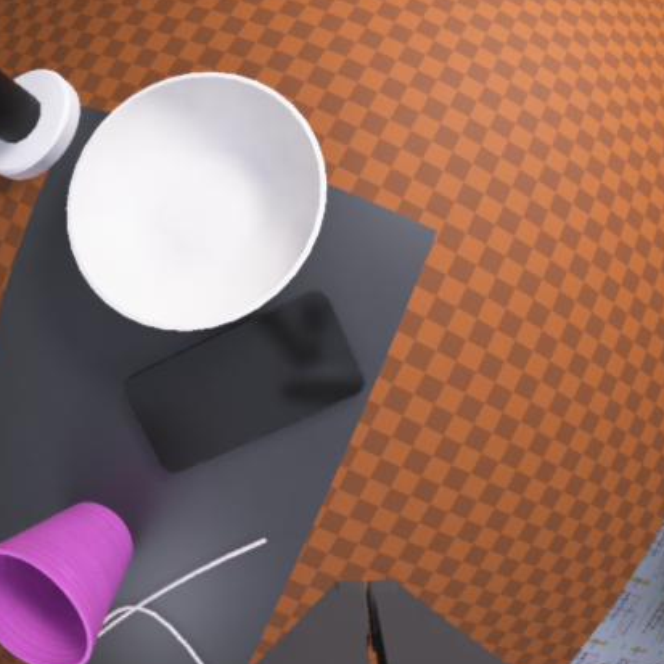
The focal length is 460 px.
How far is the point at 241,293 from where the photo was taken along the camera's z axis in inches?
11.11

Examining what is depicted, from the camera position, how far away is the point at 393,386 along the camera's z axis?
31.1 cm

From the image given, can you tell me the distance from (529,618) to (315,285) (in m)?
0.335

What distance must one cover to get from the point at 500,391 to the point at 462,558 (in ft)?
0.441

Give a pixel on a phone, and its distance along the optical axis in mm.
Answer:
[246, 381], 298 mm

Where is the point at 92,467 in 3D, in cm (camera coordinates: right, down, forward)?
(-18.1, 9.9, 30.4)

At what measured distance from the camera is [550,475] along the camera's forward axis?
0.318 meters

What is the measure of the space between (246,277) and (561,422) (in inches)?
9.95

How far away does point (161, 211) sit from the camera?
29.6 cm

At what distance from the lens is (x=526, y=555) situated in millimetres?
320

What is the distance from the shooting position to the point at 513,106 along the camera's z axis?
1.010 feet

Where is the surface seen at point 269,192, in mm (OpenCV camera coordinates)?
(-42, -94, 297)

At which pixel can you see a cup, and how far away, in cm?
(34,603), 23.7 cm

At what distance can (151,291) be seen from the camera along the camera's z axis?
28.3 cm

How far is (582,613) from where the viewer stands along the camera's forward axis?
0.325m

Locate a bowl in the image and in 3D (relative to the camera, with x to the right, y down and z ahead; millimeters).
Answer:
(196, 201), at (-92, -89, 297)

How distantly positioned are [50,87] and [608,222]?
1.458 ft
